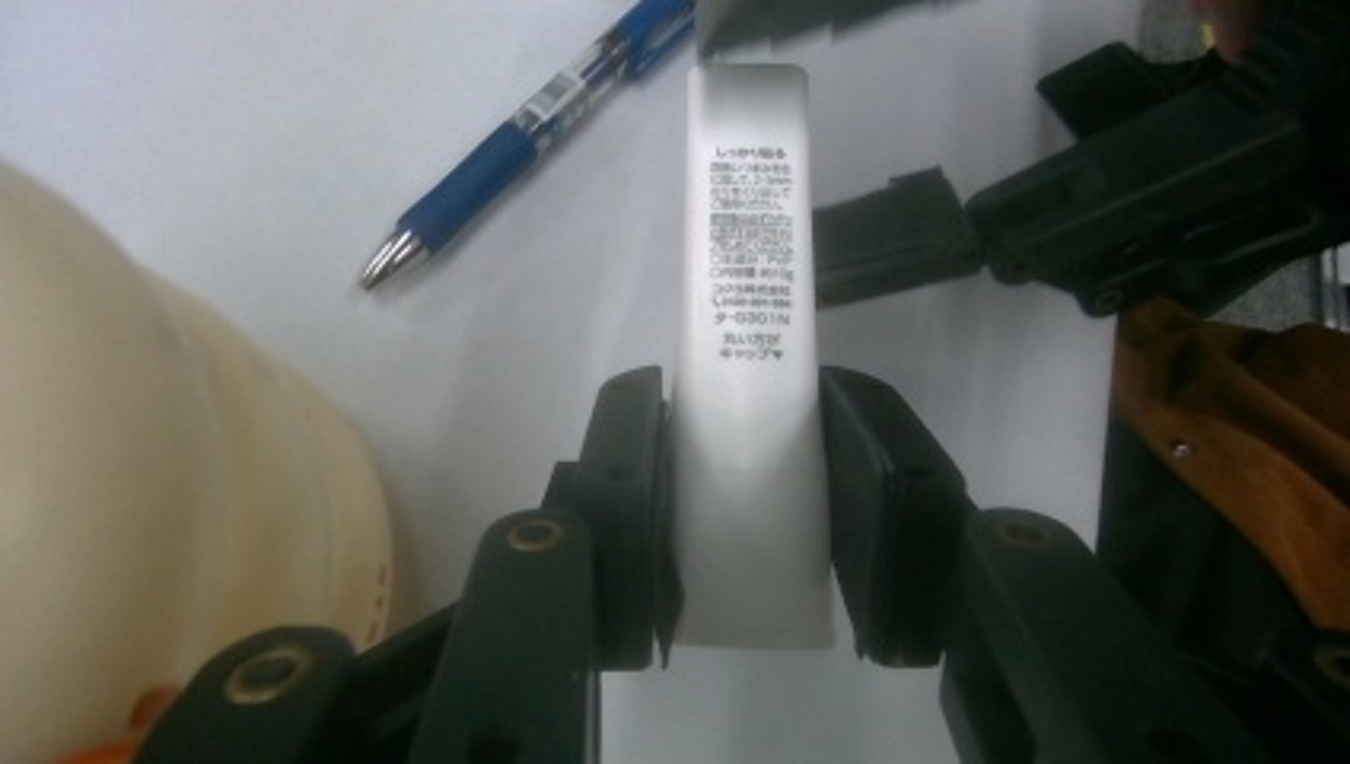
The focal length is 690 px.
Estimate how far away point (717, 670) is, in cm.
15.0
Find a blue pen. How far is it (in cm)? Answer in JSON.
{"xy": [428, 218], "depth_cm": 16.3}
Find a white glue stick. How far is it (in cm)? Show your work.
Location: (753, 514)
Edges: (678, 358), (812, 353)
Span in the image = sqrt((812 - 678)^2 + (358 - 353)^2) = 134 px
Actual span ≈ 1.9 cm
Depth = focal length * actual span / span in the image = 690 * 1.9 / 134 = 9.8 cm
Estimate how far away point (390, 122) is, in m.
0.180
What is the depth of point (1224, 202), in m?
0.118
